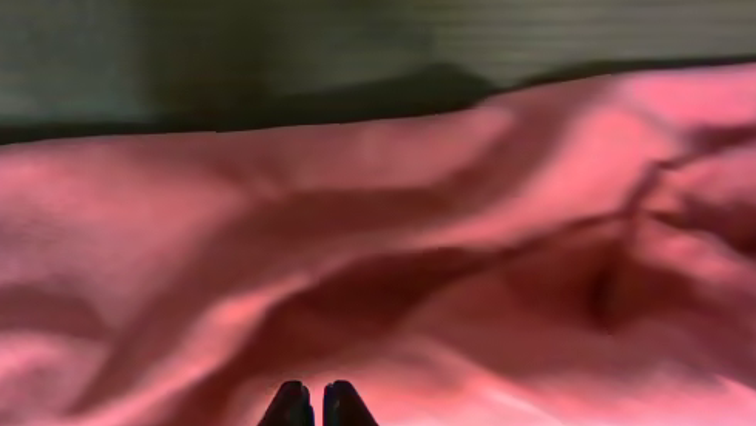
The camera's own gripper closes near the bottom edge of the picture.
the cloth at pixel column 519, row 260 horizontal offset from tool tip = 6 cm to the right.
